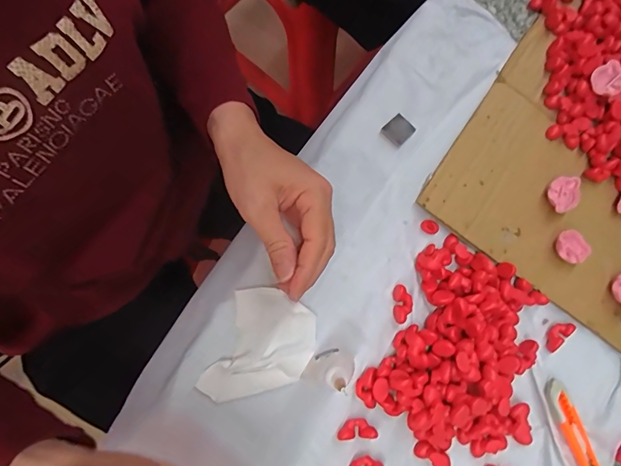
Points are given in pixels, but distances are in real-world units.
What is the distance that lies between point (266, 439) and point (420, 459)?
0.13 m

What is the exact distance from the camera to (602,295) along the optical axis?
328mm

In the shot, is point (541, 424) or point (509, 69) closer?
point (541, 424)

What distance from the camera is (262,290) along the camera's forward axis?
12.94 inches

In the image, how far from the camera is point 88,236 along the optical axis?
39.5cm

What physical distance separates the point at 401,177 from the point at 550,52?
0.650 feet

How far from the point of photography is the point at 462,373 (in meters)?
0.30

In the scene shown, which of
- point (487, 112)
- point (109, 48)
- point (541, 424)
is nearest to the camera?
point (109, 48)

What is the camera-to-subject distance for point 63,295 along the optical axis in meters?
0.39

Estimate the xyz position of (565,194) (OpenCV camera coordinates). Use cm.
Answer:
(23.0, -3.5, 33.4)

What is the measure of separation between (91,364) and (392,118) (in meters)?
0.53

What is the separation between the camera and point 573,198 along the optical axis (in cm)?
33.2

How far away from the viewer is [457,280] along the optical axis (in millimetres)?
319

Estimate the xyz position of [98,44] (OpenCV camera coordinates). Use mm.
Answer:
(-123, -111, 248)

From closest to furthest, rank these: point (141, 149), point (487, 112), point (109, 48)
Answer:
point (109, 48) → point (487, 112) → point (141, 149)

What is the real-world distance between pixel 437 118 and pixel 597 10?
185mm

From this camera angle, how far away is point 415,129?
0.35 m

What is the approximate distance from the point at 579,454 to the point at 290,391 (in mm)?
249

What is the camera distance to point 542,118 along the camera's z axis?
0.36 metres

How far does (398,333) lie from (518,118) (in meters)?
0.23

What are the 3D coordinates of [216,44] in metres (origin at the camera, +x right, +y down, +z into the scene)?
(-0.079, -0.163, 0.353)

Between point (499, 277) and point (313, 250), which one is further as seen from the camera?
point (499, 277)

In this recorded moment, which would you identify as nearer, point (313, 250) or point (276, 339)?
point (313, 250)
